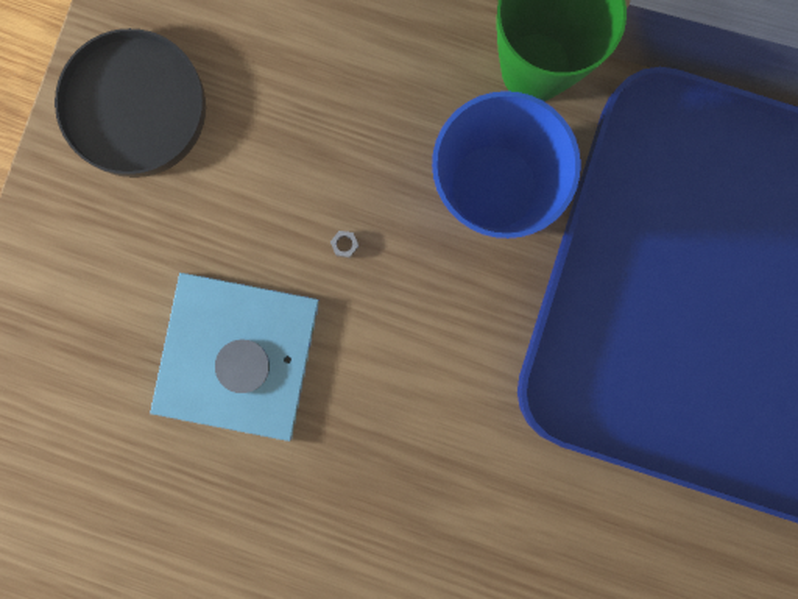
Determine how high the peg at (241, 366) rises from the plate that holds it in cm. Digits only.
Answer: 0.6
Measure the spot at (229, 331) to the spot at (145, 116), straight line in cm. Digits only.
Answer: 15.4
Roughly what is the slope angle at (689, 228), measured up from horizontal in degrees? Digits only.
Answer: 0
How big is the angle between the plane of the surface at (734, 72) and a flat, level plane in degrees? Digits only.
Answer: 90
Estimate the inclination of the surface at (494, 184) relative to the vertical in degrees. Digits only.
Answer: 90
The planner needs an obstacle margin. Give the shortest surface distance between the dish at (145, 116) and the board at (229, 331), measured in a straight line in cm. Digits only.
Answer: 6.8
